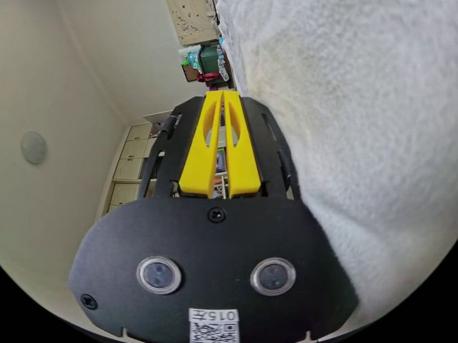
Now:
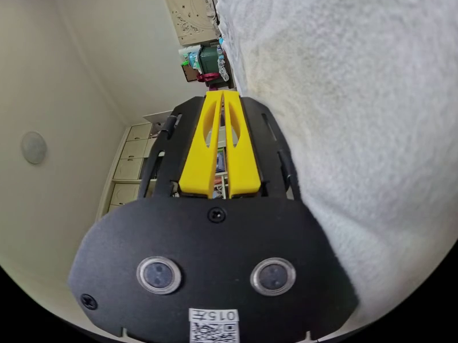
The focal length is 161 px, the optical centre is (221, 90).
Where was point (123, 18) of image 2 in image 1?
[123, 18]
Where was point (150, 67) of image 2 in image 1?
[150, 67]
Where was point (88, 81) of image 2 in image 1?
[87, 81]
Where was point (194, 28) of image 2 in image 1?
[195, 28]
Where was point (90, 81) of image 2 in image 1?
[90, 81]
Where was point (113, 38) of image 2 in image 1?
[113, 38]
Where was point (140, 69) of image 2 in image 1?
[140, 69]
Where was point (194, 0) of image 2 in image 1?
[195, 0]
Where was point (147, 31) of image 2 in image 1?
[147, 31]
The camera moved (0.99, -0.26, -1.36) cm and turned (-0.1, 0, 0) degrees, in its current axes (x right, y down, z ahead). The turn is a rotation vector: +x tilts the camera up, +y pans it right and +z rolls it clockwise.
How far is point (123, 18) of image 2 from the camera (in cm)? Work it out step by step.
Same point in image 1: (123, 18)
Lens distortion: too large to triangulate
Estimated depth ≈ 281.1 cm
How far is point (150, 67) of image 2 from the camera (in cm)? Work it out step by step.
Same point in image 1: (150, 67)
Lens distortion: small
Corrected for the turn = (150, 67) rotated by (0.1, 0, 0) degrees = (150, 67)
Parallax in x = 150 - 150 = 0 px, too small to triangulate
Estimated depth ≈ 363.8 cm
